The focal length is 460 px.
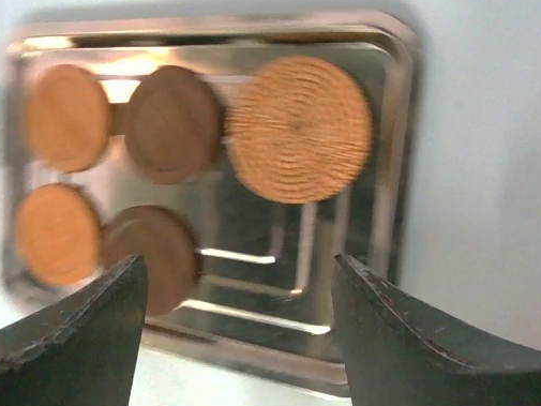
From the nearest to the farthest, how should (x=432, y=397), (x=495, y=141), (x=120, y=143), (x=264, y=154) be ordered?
1. (x=432, y=397)
2. (x=495, y=141)
3. (x=264, y=154)
4. (x=120, y=143)

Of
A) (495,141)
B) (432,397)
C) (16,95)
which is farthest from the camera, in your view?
(16,95)

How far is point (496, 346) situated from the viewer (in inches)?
3.10

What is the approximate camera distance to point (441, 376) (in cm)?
7.0

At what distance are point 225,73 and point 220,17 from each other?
40 millimetres

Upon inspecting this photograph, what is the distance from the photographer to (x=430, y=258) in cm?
30.9

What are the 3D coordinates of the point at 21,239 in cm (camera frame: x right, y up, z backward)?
(-22.8, -3.3, -40.6)

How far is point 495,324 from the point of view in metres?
0.300

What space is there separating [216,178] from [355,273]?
0.780 feet

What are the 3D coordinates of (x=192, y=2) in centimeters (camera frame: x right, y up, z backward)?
(-6.0, 15.2, -34.7)

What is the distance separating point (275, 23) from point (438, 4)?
106 mm

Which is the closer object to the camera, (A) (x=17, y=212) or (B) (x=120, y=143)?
(B) (x=120, y=143)

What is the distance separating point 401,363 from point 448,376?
2.0cm

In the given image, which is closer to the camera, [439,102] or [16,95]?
[439,102]

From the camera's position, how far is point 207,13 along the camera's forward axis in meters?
0.344

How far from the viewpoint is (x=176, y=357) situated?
1.227ft

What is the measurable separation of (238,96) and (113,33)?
0.390 ft

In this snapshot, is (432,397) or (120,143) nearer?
(432,397)

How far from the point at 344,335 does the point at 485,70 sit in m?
0.227

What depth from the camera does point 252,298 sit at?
34.8 cm

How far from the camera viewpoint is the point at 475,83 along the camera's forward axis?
0.294 m

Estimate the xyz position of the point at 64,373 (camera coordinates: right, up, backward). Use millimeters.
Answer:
(-36, -30, -77)

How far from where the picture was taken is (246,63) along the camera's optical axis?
0.336m
